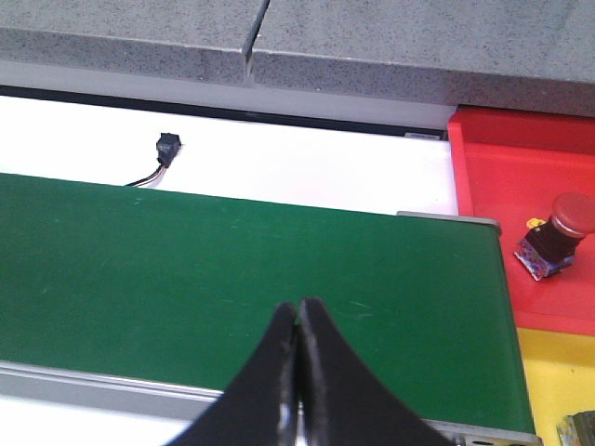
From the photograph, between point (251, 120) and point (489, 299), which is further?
point (251, 120)

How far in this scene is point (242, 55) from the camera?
17.88 inches

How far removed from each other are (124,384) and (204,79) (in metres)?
0.32

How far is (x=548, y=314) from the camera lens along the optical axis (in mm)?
377

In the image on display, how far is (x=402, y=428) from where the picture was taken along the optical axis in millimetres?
62

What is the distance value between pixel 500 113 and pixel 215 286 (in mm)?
347

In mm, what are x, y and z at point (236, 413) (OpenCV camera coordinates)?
(-9, 30, 68)

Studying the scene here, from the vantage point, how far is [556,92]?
43.8 centimetres

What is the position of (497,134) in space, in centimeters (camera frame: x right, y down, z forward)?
(21.8, -8.4, 49.5)

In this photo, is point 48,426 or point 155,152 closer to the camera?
point 48,426

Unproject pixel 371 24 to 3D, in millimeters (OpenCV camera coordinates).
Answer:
(81, -199, 488)

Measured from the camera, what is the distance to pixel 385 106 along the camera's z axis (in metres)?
0.50

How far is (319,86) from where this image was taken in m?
0.47

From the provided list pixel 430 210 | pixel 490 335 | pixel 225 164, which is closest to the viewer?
pixel 490 335

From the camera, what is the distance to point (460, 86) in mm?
449

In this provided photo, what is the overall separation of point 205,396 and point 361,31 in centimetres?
38.2

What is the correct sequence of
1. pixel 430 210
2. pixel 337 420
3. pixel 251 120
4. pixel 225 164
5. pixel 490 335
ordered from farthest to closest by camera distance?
pixel 251 120 > pixel 225 164 > pixel 430 210 > pixel 490 335 > pixel 337 420

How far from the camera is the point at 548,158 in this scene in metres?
0.49

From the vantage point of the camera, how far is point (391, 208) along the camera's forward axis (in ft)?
1.48

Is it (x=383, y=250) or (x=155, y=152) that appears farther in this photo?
(x=155, y=152)

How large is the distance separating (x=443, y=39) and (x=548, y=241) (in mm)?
229

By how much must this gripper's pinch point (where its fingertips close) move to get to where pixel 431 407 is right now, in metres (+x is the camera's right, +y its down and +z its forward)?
(0.076, 0.080, 0.149)

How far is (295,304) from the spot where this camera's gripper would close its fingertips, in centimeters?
19.1

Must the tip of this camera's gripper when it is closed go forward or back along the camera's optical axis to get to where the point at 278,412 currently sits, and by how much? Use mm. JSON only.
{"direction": "back", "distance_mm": 49}

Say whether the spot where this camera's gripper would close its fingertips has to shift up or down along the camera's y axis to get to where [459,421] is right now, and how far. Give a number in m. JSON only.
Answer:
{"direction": "down", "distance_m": 0.086}

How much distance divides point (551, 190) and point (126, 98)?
18.82 inches

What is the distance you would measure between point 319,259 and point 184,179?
0.20m
